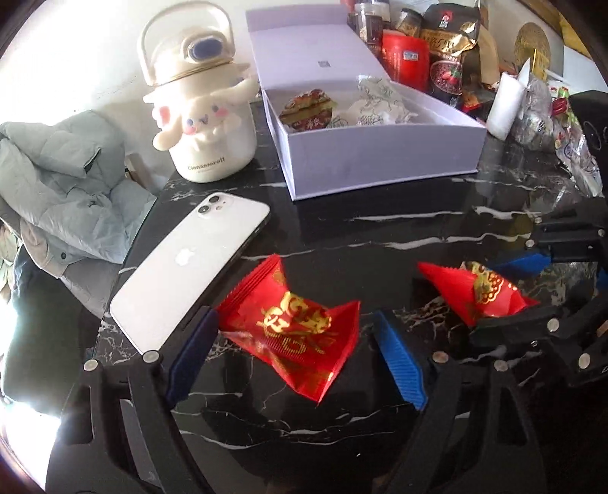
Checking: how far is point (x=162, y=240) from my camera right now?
18.7cm

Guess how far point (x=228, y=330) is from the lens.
10.2cm

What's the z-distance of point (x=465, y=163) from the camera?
19.9cm

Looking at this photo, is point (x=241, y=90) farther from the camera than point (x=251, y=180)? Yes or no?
no

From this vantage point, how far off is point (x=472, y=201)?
17.8cm

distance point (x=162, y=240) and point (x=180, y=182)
9.7cm

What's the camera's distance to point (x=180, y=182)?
25.1cm

